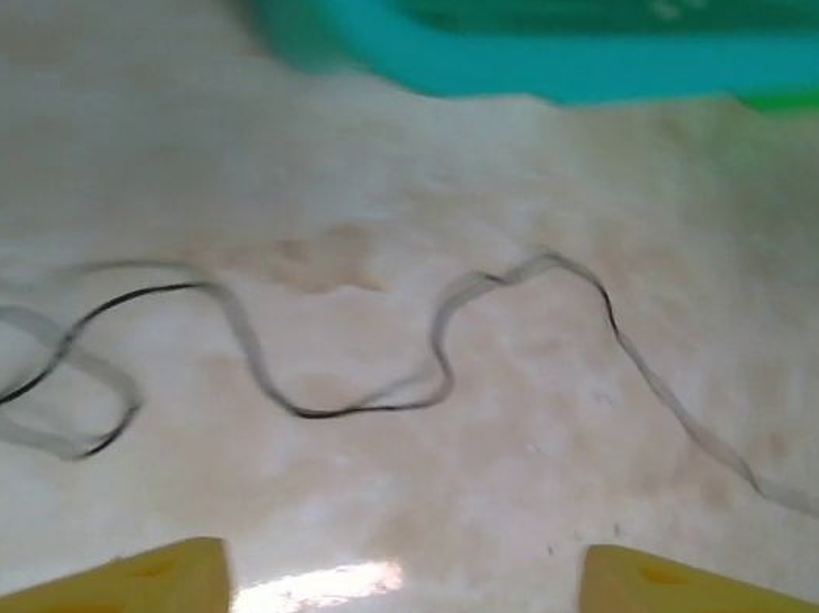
Calculate the tool-frame translation, excluding approach, that aligns the gripper with the teal basket seen at (x=709, y=50).
(A) 8.7 centimetres to the left / 7.1 centimetres down (B) 8.7 centimetres to the right / 7.1 centimetres up (C) 8.7 centimetres to the left / 7.1 centimetres up (D) 8.7 centimetres to the right / 7.1 centimetres down
-> B
How far away from the viewer does the teal basket seen at (x=709, y=50) sit?
(A) 17.5 centimetres (B) 80.0 centimetres (C) 171.0 centimetres (D) 37.4 centimetres
-> A
